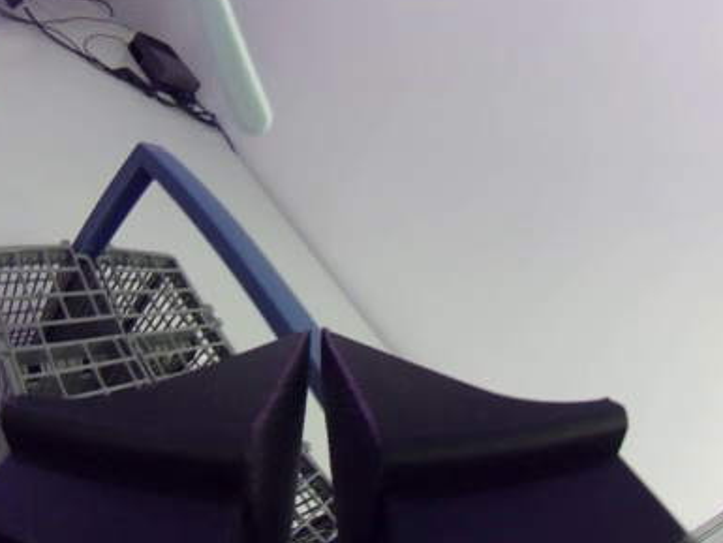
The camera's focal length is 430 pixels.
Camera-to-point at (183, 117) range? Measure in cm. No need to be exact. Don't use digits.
eighty-two centimetres
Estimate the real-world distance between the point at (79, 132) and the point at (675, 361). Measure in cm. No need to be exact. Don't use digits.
ninety-five centimetres
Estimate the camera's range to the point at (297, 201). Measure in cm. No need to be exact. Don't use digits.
eighty-one centimetres
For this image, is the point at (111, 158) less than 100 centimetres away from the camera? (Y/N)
Y
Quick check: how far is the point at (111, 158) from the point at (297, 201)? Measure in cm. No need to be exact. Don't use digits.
thirty-seven centimetres
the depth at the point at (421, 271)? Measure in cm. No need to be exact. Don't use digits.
seventy centimetres
